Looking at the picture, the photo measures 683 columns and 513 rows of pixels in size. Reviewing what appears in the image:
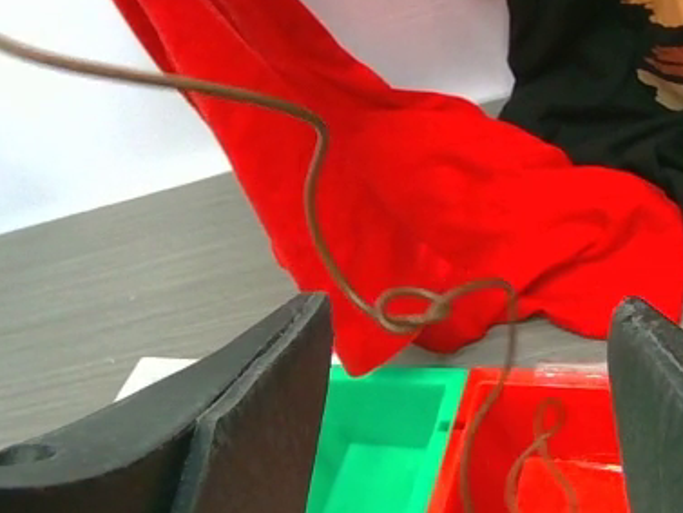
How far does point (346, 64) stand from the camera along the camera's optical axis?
685 millimetres

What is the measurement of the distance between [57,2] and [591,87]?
48.6 centimetres

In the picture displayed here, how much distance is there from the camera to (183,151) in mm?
851

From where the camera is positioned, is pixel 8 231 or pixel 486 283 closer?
pixel 486 283

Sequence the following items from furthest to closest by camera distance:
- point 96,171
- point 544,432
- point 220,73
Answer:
point 96,171 → point 544,432 → point 220,73

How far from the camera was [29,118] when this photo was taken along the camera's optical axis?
0.856 metres

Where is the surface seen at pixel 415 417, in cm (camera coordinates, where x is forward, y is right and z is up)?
(46.1, 4.5, -9.4)

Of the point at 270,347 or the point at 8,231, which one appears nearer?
the point at 270,347

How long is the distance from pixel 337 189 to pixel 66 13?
1.602ft

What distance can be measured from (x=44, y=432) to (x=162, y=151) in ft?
1.016

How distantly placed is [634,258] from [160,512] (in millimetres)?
462

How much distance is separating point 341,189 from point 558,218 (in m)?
0.210

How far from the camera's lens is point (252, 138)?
334 millimetres

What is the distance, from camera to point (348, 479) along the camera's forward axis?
501mm

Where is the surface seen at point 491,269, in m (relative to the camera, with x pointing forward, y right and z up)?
(0.531, 0.104, -0.009)

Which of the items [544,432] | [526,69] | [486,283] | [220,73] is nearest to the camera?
[220,73]

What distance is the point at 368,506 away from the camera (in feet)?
1.579

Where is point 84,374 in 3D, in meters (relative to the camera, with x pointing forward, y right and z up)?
(0.709, -0.210, -0.098)

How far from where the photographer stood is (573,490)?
0.423m

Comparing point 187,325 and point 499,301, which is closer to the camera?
point 499,301

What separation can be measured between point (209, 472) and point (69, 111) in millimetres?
810

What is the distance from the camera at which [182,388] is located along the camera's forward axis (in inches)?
3.99

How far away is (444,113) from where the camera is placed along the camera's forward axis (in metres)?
0.650
